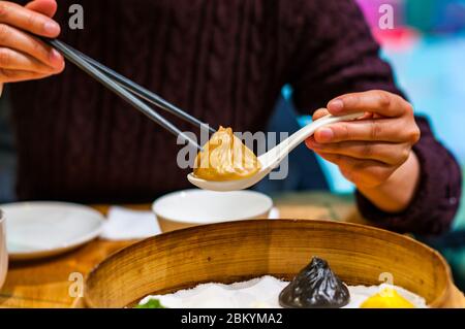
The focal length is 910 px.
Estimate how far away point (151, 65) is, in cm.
104.1
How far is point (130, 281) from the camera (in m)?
0.606
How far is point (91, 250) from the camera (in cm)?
88.0
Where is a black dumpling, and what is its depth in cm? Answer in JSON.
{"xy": [315, 288], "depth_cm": 59.2}
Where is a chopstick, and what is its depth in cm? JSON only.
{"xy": [120, 90], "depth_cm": 68.9}
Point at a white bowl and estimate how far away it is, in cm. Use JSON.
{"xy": [209, 207], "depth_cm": 89.2}
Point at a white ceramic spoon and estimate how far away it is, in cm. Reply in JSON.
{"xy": [272, 157], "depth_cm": 65.2}
